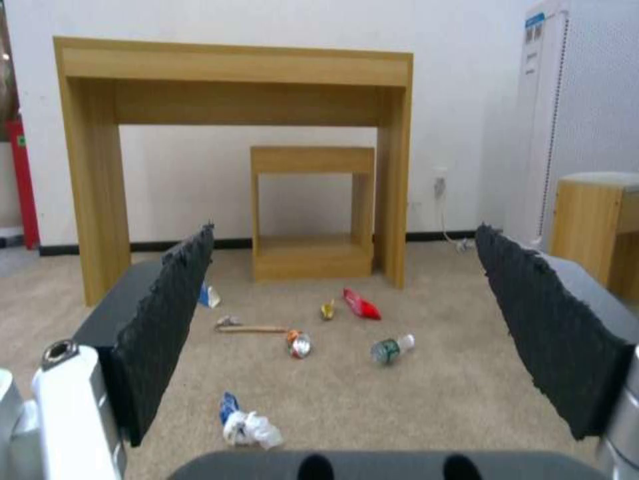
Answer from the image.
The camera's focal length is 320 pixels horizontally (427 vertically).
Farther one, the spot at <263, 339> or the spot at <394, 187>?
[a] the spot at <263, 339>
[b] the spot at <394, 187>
b
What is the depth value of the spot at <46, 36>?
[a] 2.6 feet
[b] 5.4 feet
b
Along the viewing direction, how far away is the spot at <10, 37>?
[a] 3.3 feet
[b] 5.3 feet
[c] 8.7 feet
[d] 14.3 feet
b
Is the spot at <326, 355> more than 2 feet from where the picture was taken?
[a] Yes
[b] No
a
